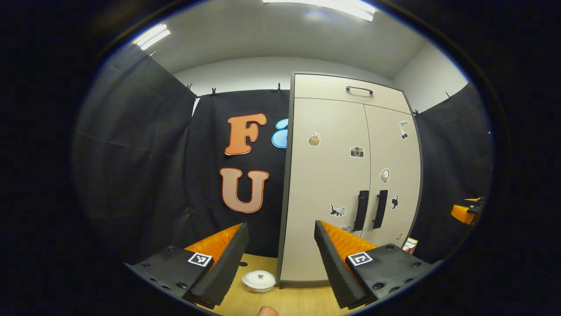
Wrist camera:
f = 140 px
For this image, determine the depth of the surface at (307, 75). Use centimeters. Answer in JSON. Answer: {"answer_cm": 48.3}
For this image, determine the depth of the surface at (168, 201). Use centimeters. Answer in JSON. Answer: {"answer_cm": 63.6}
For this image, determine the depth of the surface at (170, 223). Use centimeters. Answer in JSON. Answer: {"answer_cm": 59.7}
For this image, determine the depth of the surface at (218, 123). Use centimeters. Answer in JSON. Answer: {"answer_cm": 92.8}
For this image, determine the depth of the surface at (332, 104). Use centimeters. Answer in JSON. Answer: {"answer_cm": 43.5}
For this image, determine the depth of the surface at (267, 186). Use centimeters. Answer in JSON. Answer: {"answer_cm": 86.5}
